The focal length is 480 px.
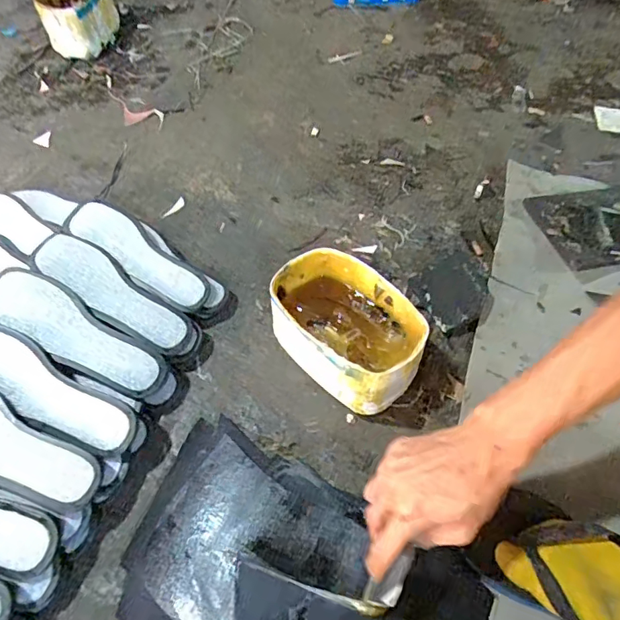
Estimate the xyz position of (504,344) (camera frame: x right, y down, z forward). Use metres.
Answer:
(0.264, 0.047, 0.648)

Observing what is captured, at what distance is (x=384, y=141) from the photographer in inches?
36.96

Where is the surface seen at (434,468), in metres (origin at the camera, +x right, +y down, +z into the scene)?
(0.105, 0.134, 0.405)

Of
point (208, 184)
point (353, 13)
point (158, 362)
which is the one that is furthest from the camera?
point (353, 13)

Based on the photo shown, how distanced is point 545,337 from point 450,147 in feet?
1.429

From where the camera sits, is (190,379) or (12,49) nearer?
(190,379)

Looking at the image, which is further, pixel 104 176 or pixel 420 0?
pixel 420 0

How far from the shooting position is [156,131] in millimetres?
945

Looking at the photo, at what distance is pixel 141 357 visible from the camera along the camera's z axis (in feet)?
1.949

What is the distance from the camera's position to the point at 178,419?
0.610 meters

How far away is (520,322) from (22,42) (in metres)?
1.290

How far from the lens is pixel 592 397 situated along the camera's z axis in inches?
14.61

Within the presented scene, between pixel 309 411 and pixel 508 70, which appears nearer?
pixel 309 411

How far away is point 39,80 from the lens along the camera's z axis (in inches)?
42.41

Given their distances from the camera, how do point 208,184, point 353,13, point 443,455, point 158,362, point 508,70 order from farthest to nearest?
1. point 353,13
2. point 508,70
3. point 208,184
4. point 158,362
5. point 443,455

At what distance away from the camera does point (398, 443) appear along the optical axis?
0.441 m

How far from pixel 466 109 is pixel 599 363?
0.801 m

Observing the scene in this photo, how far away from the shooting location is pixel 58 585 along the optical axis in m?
0.493

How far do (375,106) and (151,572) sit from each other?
91.2 centimetres

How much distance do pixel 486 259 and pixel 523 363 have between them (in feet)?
0.634

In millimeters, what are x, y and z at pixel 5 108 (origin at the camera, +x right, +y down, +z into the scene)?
(-644, -426, 1012)

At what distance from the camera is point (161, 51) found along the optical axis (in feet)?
3.743
